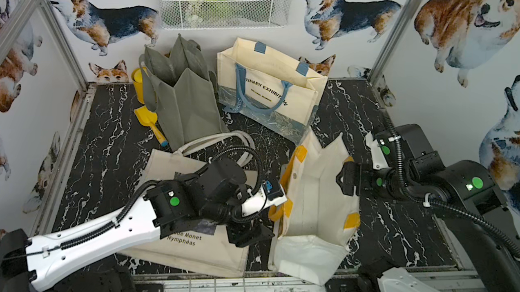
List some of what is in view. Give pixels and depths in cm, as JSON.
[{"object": "white wire mesh basket", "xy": [249, 1], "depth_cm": 86.0}]
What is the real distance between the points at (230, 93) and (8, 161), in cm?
69.7
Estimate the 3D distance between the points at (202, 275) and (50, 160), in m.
0.629
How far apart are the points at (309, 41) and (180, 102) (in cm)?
58.4
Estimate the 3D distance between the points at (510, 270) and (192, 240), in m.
0.643
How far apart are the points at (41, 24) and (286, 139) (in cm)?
90.3
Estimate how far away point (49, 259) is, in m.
0.414
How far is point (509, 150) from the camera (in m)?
0.710
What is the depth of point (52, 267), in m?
0.411
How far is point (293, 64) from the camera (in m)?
0.977
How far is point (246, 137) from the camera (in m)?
1.058
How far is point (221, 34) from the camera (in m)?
1.112
